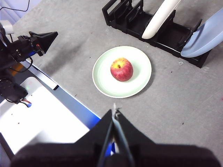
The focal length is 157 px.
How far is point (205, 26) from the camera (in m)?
0.509
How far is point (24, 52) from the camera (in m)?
0.466
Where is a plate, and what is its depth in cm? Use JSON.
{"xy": [104, 73], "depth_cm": 55.3}
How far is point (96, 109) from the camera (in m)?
0.507
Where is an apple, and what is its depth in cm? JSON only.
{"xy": [122, 69], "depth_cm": 47.2}
